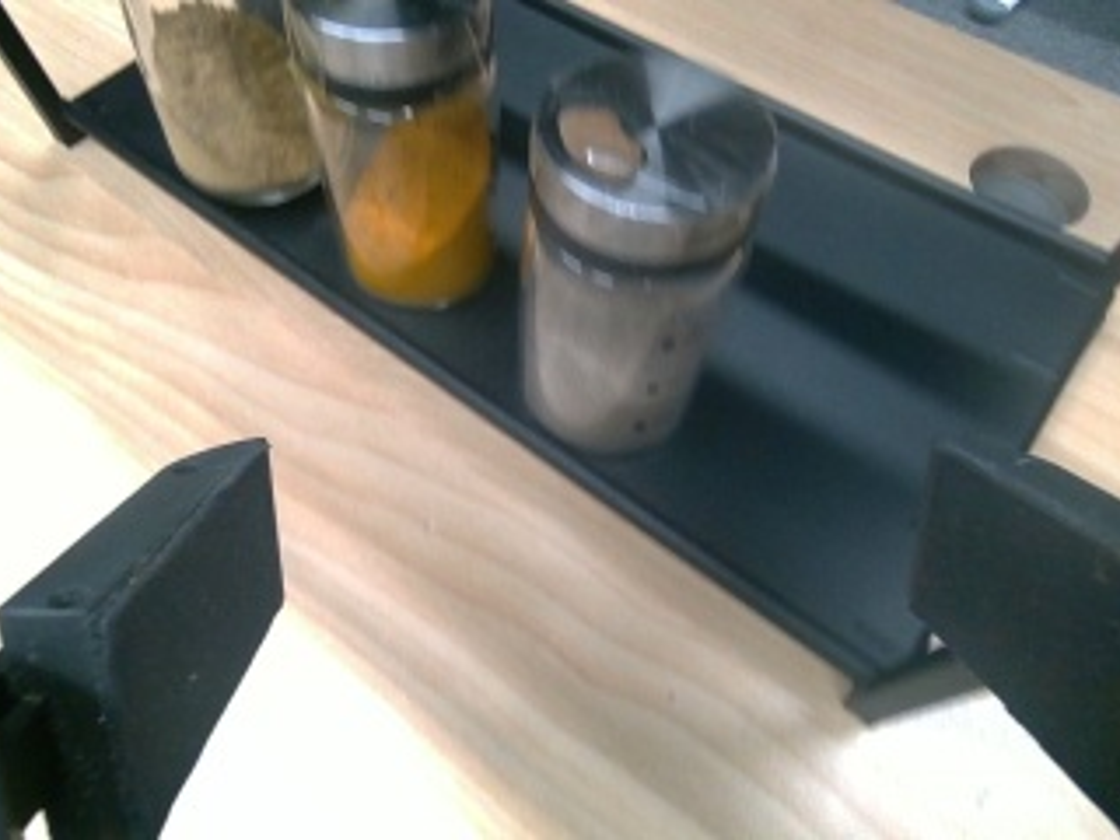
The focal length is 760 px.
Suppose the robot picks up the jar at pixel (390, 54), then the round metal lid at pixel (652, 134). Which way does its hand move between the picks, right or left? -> right
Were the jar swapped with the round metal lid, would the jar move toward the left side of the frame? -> no
